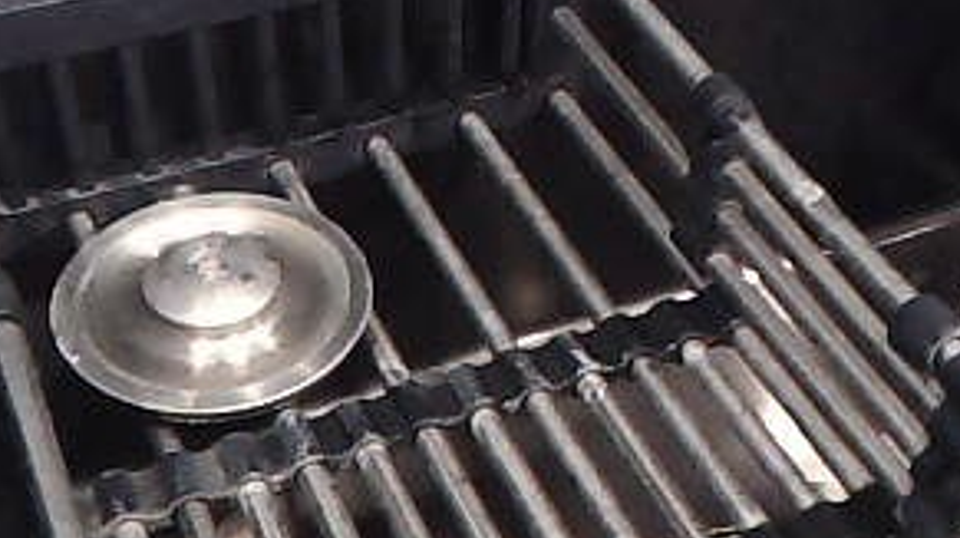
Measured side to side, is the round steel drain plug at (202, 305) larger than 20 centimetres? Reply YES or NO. NO
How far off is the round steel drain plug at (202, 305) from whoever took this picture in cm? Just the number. 39.9
